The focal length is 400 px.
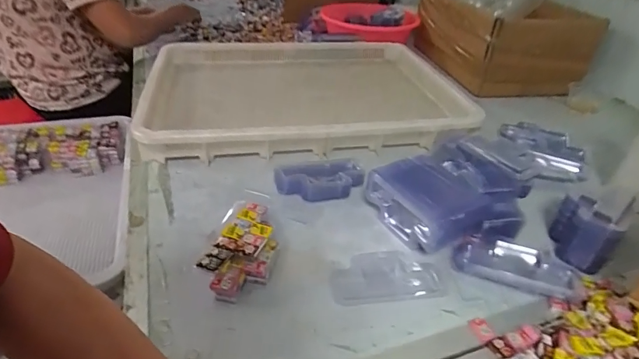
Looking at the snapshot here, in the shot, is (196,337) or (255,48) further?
(255,48)

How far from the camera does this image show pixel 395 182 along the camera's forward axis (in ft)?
1.906

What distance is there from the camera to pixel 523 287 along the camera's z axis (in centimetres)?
47.9

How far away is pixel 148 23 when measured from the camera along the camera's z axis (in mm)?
1084

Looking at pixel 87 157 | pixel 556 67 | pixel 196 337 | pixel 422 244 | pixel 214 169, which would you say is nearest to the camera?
pixel 196 337

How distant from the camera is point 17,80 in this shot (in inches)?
40.70

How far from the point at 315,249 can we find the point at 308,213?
0.246ft

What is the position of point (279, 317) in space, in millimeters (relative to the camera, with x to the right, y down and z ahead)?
(-44, 152, 437)

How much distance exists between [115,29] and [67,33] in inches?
4.45

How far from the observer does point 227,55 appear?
97.5cm

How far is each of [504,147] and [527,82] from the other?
0.361 meters

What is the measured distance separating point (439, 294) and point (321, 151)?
336mm

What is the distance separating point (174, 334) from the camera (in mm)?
415

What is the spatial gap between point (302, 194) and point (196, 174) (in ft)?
0.612

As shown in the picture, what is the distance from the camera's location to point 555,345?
1.314 feet

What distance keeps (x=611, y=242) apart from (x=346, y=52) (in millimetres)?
695

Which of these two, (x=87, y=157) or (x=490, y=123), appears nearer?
(x=87, y=157)

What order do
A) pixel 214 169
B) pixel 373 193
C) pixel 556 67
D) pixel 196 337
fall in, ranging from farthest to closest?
pixel 556 67 > pixel 214 169 > pixel 373 193 > pixel 196 337

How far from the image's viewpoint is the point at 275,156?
71.3cm

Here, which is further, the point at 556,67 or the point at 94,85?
the point at 94,85

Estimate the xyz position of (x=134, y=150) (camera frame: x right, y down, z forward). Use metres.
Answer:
(-0.303, -0.048, 0.652)

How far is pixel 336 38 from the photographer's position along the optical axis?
104.5cm

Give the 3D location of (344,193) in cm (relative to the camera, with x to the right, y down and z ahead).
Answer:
(3.7, 2.2, 60.1)
